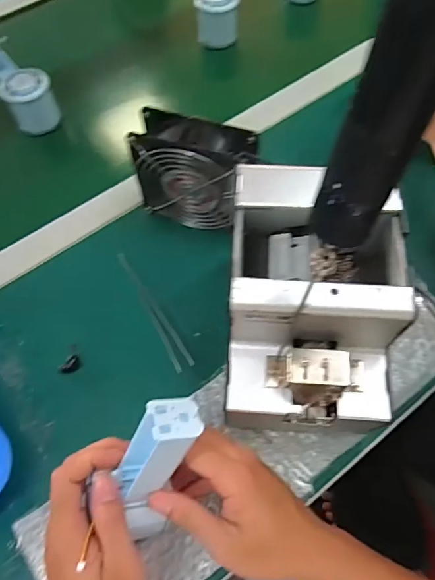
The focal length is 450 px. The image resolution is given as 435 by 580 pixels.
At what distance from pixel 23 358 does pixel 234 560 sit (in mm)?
268

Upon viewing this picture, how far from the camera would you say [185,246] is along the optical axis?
489mm

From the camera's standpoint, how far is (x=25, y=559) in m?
0.37

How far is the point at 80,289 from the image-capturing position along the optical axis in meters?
0.47

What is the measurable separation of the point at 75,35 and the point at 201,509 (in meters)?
0.80

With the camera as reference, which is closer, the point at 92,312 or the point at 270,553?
the point at 270,553

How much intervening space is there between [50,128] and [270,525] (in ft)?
1.77

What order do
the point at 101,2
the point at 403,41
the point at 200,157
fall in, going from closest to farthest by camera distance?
the point at 403,41 → the point at 200,157 → the point at 101,2

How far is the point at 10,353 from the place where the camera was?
0.44 m

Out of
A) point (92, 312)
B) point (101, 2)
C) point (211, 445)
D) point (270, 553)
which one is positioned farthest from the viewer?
point (101, 2)

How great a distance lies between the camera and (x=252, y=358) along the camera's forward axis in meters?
0.35

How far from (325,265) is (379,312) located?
0.07 metres

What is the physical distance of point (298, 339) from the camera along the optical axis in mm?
353

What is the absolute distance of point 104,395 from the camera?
16.70 inches

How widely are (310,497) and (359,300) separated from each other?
0.613ft

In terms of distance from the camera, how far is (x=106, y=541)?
11.73 inches

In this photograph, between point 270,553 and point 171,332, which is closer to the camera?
point 270,553

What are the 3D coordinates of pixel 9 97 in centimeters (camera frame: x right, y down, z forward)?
(-24.5, -22.7, 53.0)

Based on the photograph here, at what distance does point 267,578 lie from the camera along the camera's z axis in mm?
293

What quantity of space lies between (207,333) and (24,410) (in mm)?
185

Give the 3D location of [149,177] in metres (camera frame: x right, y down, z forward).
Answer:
(-0.069, -0.113, 0.453)

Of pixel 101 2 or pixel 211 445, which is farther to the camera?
pixel 101 2

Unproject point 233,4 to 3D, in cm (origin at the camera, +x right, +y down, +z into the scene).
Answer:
(2.2, -38.6, 60.9)
